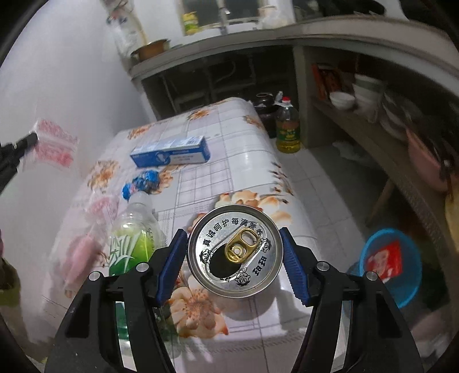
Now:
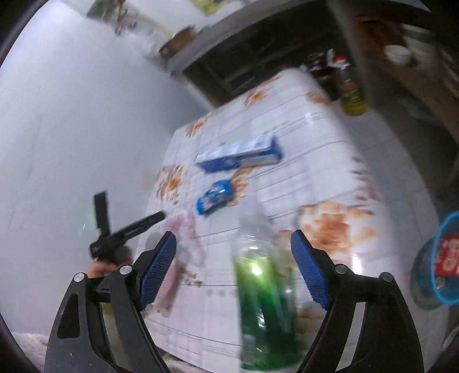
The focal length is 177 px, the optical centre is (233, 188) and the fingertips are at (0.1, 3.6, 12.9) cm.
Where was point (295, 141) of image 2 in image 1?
[223, 148]
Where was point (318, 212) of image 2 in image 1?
[234, 198]
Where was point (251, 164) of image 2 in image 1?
[179, 162]
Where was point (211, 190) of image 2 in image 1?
[140, 177]
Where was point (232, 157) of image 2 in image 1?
[165, 152]
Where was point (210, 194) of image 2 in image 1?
[138, 180]
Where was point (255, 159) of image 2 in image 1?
[184, 156]
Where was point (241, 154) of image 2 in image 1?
[173, 149]
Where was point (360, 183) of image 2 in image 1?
[277, 180]
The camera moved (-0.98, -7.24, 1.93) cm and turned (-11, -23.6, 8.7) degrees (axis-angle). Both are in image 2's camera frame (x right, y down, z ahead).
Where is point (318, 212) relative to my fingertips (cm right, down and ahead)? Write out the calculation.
Match in image 1: (234, 198)
Lens distortion: small
With the camera's turn undone = (234, 198) rotated by (11, 23.6, -8.7) degrees = (311, 156)
Parallax in y = 156 - 212 = -56 px
Pixels from centre = 156 - 188 = -32 px
Depth = (focal length * move down - pixels from centre * move ahead) / parallax = (177 * (-7.24) - (-32) * 1.93) / (-56) = (-1281.48 - (-61.76)) / (-56) = -1219.72 / (-56) = 21.8 cm
Right of the camera: about 11.5 cm
Down from the camera: about 3.1 cm
From the fingertips = (right, down, depth) - fingertips = (11.5, 3.1, 21.8) - (0.1, 3.6, 12.9) = (11.4, -0.5, 8.9) cm
Would closing now pinch that exact spot? no
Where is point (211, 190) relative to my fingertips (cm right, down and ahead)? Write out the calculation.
Match in image 1: (140, 177)
Lens distortion: noticeable, but triangulation still works here
With the camera's turn undone = (140, 177) rotated by (11, 23.6, -8.7) degrees = (216, 153)
Parallax in y = 153 - 190 = -37 px
Pixels from centre = 153 - 188 = -35 px
Depth = (focal length * move down - pixels from centre * move ahead) / parallax = (177 * (-7.24) - (-35) * 1.93) / (-37) = (-1281.48 - (-67.55)) / (-37) = -1213.93 / (-37) = 32.8 cm
Right of the camera = (x - centre x) * depth / focal length = (211 - 233) * 32.8 / 177 = -4.1 cm
Down from the camera = (y - centre y) * depth / focal length = (190 - 188) * 32.8 / 177 = 0.4 cm
From the fingertips = (right, down, depth) - fingertips = (-4.1, 0.4, 32.8) - (0.1, 3.6, 12.9) = (-4.2, -3.2, 19.9) cm
Would closing now pinch that exact spot? no
